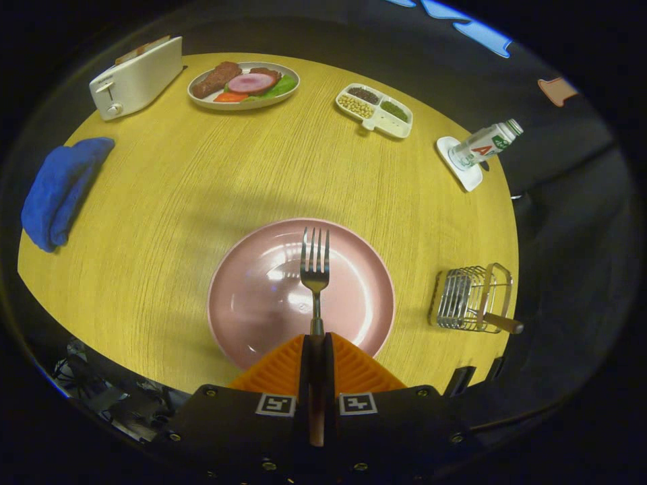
Distance (the yellow worktop at [167, 201], the empty pink plate at [241, 289]):
161 millimeters
the empty pink plate at [241, 289] distance to camera:
221 millimeters
measured distance point [402, 275] to point [203, 102]:
440 millimeters
farther object (the yellow worktop at [167, 201] | point [503, 252]):
point [503, 252]
greater camera distance (point [472, 138], point [402, 275]):
point [472, 138]
point [478, 201] depth (from camera):
421 millimeters
range delta point [470, 211] minus point [349, 244]:
135 millimeters
